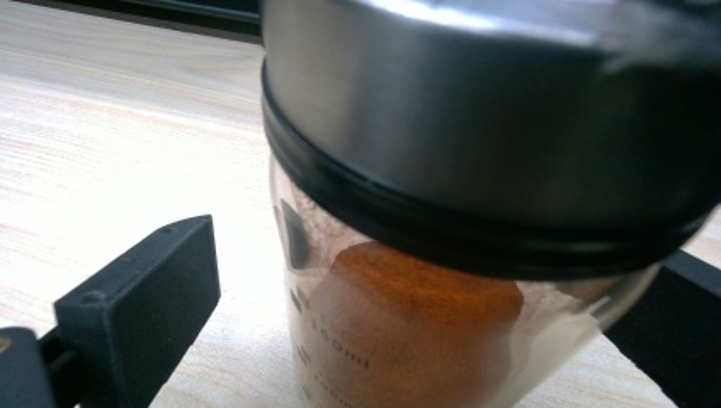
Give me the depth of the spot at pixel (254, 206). 268 mm.
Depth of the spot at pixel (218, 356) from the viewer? 199 mm.
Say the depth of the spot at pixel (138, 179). 276 mm.
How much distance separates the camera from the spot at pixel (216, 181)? 281 mm.
